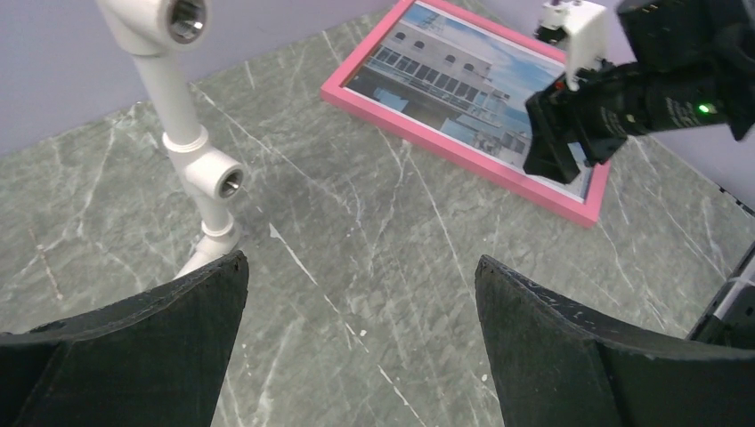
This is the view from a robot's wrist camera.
(1) How far are you from the white pipe stand @ column 158, row 27? Measure from the fingertips.
Solution: 15.8 cm
